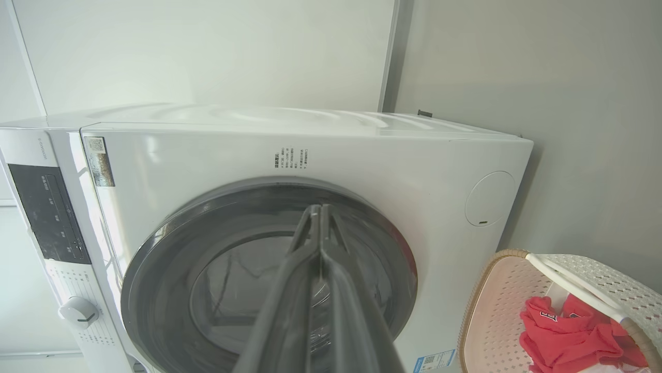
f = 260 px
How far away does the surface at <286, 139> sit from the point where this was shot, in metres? 0.277 meters
